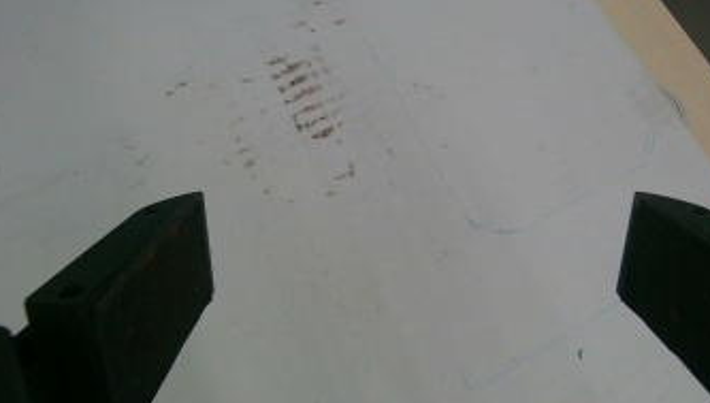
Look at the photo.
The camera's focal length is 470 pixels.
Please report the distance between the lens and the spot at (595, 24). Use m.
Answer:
about 0.378 m
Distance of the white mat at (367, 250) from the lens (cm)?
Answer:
about 30.2 cm
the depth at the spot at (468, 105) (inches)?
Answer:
about 13.4 in
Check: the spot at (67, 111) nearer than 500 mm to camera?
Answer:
yep
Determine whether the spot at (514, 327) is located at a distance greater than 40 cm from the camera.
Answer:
nope
